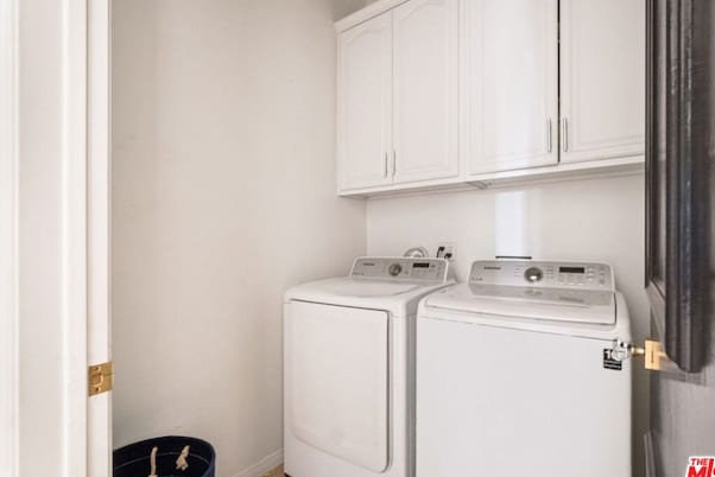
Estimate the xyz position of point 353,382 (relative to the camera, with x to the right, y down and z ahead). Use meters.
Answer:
(-0.02, 0.62, 1.50)

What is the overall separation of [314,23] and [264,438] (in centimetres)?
237

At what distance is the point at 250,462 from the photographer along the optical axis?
5.69 ft

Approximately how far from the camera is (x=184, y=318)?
4.88 feet

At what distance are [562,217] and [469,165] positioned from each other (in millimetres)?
561

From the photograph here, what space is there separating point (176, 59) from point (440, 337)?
156 centimetres

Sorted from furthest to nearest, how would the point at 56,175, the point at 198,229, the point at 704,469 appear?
the point at 198,229 → the point at 56,175 → the point at 704,469

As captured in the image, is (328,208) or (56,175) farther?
(328,208)

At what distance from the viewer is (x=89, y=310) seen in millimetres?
901

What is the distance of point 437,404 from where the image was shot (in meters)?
1.32

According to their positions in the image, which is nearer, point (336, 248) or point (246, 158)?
point (246, 158)

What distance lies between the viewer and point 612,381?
101cm

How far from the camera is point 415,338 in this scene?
4.78 ft

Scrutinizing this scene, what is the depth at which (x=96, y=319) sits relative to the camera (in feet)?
3.00

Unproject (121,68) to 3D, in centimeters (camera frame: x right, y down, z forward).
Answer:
(-86, -62, 130)

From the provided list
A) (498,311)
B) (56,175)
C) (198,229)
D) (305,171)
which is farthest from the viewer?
(305,171)

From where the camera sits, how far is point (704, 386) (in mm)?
366

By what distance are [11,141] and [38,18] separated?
0.98ft

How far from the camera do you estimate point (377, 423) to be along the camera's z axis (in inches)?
56.6

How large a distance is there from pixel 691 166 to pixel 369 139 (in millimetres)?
1801

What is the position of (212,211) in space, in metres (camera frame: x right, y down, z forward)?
(-0.66, -0.12, 1.60)

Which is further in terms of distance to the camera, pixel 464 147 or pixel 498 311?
pixel 464 147

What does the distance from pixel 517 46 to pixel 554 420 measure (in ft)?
5.01
